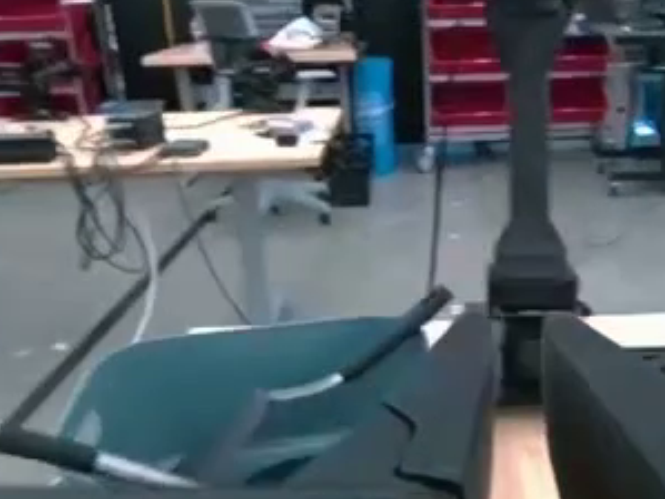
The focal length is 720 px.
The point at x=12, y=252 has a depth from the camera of 374.9 centimeters.
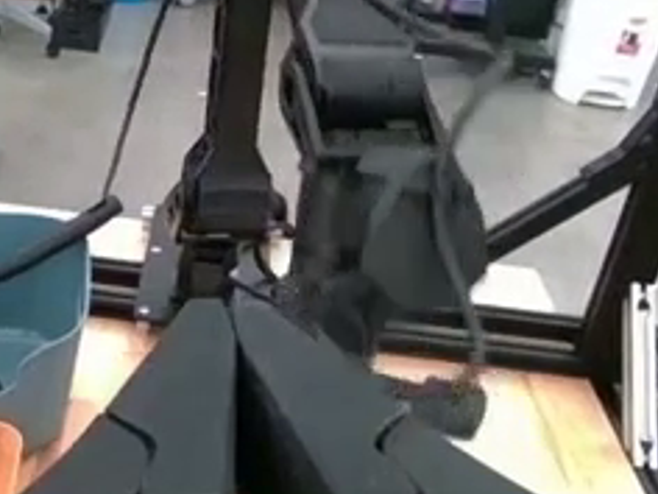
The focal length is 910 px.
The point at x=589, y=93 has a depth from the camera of 397.1 centimeters.
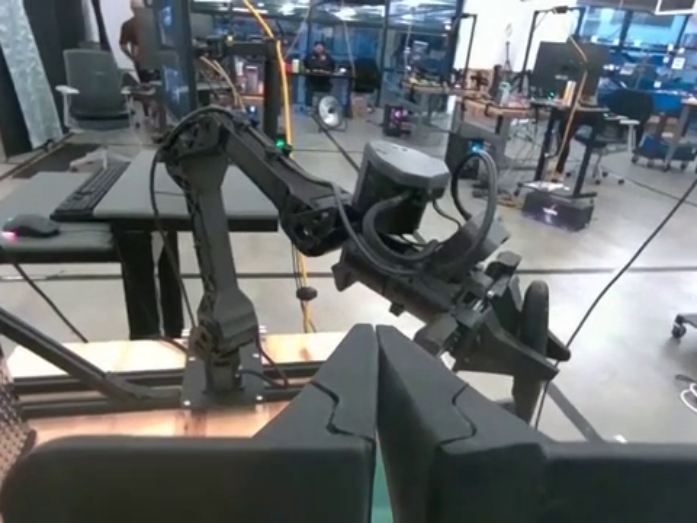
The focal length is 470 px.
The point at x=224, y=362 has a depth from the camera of 70.3 centimeters.
